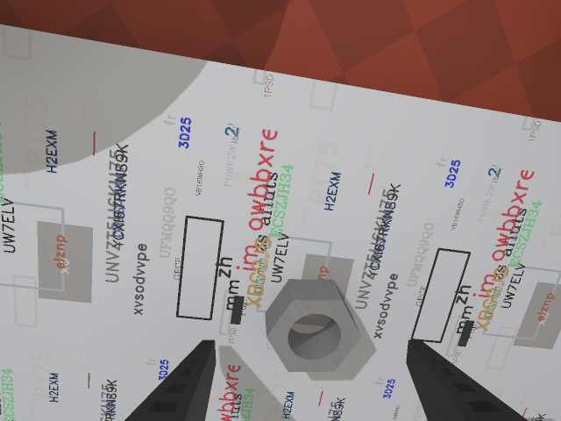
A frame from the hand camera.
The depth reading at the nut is 129mm.
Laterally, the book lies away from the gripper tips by 20mm to the left.
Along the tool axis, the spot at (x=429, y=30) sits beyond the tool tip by 20mm.
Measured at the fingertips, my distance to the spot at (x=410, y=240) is 49mm.
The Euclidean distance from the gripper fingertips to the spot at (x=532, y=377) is 90mm.
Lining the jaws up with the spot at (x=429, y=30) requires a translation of 35mm to the right and 99mm up.
